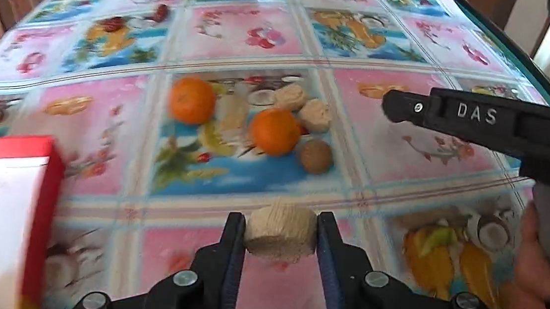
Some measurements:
will need to grip the brown nut, how wide is it
22 millimetres.
Next: the red box or the tan cake, which is closer to the camera?
The tan cake.
Looking at this photo, what's the depth of the table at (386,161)?
211 millimetres.
How far into the scene is the brown nut, counting from the camera?
191 millimetres.
